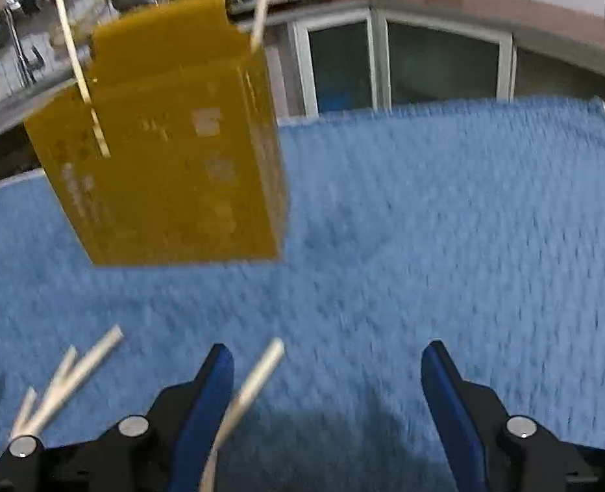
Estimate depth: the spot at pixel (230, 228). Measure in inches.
9.7in

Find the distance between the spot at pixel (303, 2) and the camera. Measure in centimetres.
112.0cm

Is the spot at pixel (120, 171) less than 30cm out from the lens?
yes

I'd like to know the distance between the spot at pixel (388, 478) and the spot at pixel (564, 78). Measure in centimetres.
100.3cm

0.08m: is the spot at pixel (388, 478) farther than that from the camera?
yes

